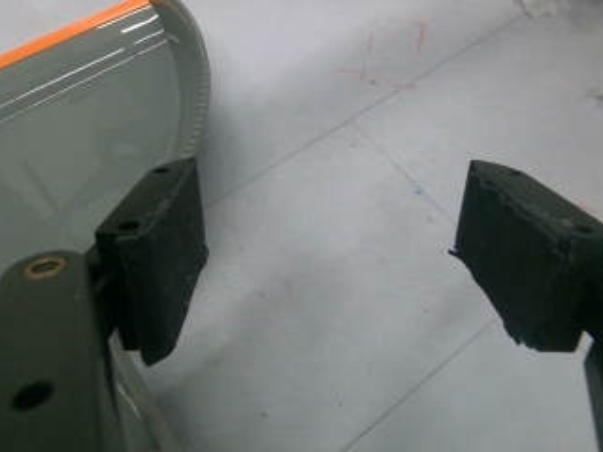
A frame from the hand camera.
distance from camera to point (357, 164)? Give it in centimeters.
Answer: About 16 centimeters
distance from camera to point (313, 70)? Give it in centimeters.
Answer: About 18 centimeters
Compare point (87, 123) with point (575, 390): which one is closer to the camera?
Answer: Point (575, 390)
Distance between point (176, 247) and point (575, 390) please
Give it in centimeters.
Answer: About 12 centimeters
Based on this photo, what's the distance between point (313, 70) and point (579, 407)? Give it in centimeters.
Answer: About 16 centimeters
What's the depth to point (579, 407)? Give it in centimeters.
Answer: About 12 centimeters
